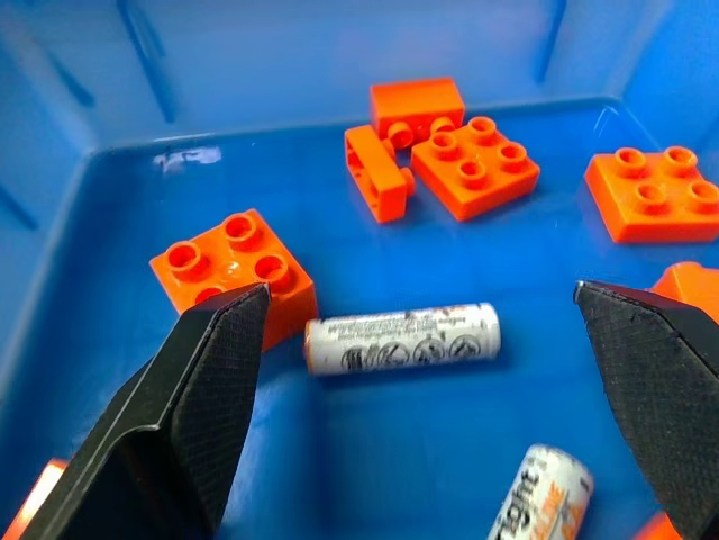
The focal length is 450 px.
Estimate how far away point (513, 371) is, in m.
0.12
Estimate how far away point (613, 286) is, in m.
0.09
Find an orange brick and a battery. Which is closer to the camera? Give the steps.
Orange brick: at (473, 168), depth: about 15.0 cm
Battery: at (451, 334), depth: about 11.2 cm
Compare the depths: 11.2 < 15.0
Closer: battery
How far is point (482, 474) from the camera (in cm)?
10.2
